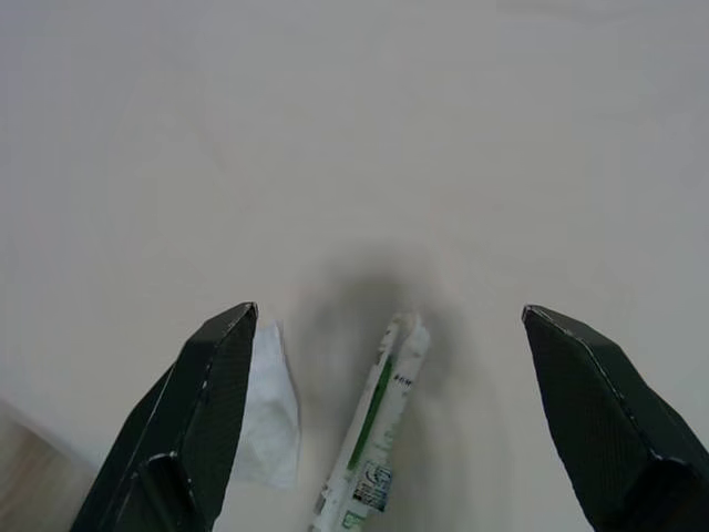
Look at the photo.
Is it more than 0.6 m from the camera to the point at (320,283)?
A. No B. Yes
A. No
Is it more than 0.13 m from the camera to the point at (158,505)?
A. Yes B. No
B. No
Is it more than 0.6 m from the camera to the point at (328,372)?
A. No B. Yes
A. No
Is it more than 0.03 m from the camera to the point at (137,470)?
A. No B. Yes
B. Yes
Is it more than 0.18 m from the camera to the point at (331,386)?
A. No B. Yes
B. Yes
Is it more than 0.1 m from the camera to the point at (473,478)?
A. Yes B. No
A. Yes
